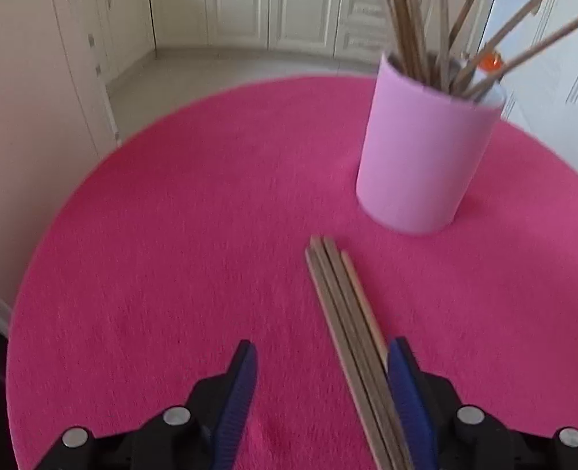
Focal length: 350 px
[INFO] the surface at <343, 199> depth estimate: 24.4 centimeters
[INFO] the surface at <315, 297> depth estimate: 19.4 centimeters
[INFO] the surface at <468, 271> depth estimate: 20.7 centimeters
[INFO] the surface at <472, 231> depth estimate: 23.0 centimeters
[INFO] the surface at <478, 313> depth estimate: 18.8 centimeters
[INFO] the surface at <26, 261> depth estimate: 29.5 centimeters
